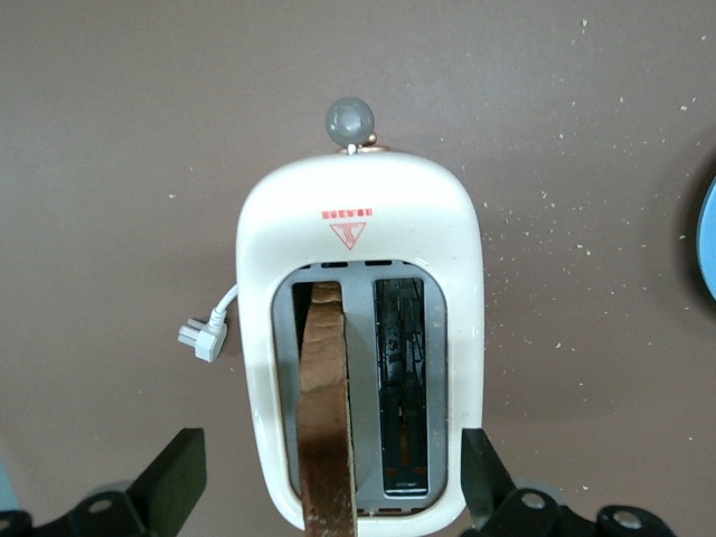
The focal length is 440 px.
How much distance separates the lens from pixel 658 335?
380 mm

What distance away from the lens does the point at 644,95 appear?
0.335 meters

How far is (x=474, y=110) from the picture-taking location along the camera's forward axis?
0.345 meters

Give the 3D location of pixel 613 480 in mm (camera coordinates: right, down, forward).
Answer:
(244, 201, 417)

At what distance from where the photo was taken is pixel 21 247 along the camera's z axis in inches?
15.41

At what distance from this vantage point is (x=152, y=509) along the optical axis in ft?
0.374

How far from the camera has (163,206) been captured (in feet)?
1.232

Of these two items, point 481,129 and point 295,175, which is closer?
point 295,175

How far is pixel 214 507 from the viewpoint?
1.470 ft

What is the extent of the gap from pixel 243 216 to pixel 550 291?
279 millimetres

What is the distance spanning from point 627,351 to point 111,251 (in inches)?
18.57

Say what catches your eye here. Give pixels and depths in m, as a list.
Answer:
- white toaster (358, 214): 0.206 m

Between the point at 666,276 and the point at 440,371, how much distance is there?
0.874ft

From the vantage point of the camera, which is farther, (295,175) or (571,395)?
(571,395)

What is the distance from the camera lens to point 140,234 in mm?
382

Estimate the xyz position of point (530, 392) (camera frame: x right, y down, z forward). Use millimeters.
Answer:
(156, 110, 400)

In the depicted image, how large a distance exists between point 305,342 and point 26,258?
1.136ft

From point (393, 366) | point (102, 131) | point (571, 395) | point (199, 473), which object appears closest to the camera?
point (199, 473)
